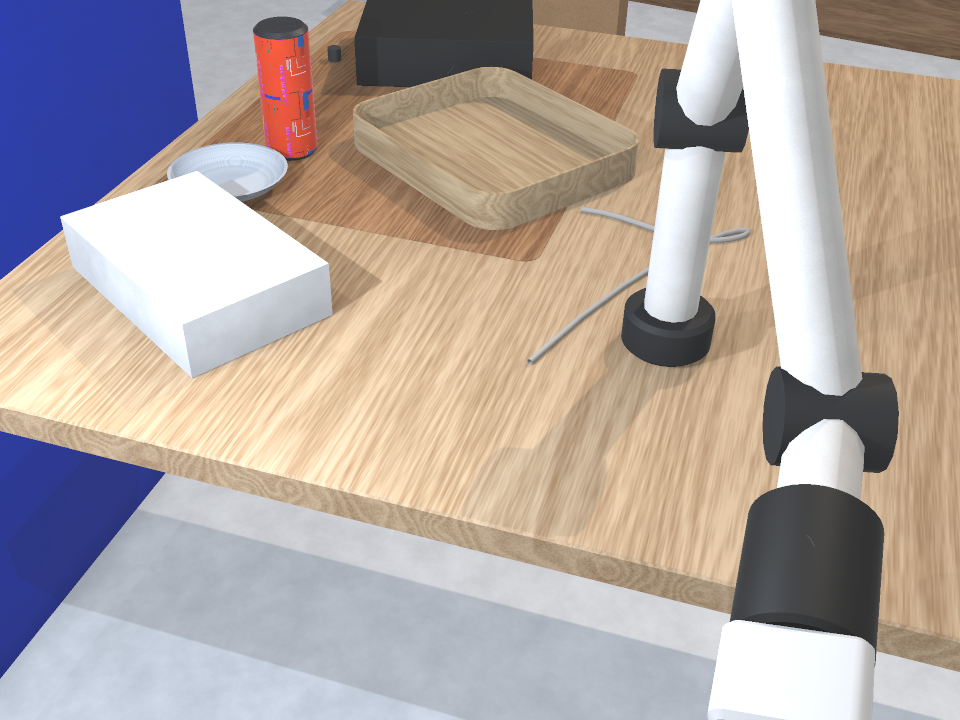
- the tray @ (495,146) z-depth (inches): 44.4
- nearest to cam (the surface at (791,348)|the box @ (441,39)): surface at (791,348)
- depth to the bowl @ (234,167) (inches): 42.3
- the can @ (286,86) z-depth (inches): 41.2
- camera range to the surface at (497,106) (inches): 47.6
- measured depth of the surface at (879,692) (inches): 59.3
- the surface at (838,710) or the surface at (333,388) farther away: surface at (333,388)
